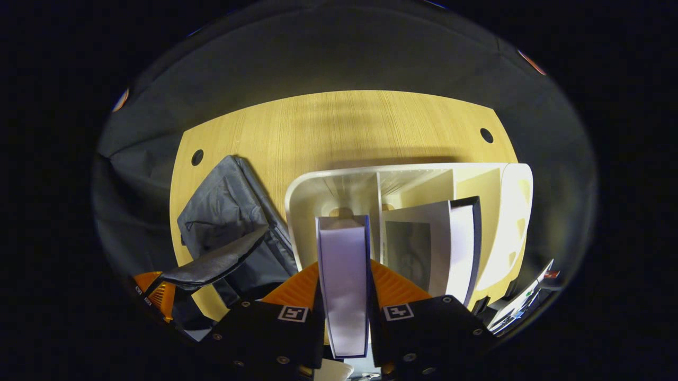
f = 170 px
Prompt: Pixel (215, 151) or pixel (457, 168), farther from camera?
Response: Pixel (215, 151)

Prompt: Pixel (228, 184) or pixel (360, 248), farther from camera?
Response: Pixel (228, 184)

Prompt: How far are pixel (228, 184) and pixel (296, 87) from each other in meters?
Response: ~0.311 m

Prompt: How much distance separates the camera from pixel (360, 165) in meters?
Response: ~0.341 m

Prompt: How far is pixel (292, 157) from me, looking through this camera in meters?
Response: ~0.356 m

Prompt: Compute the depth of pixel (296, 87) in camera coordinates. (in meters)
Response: ~0.335 m

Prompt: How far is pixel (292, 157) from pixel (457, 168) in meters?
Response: ~0.315 m

